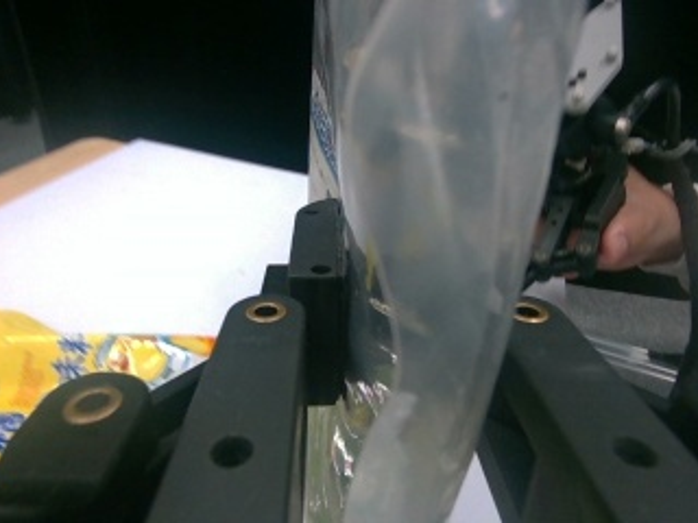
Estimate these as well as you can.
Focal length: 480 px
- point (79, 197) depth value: 0.46 m
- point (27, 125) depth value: 2.35 m
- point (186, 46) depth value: 1.02 m
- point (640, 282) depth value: 1.13 m
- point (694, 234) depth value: 0.32 m
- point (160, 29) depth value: 1.06 m
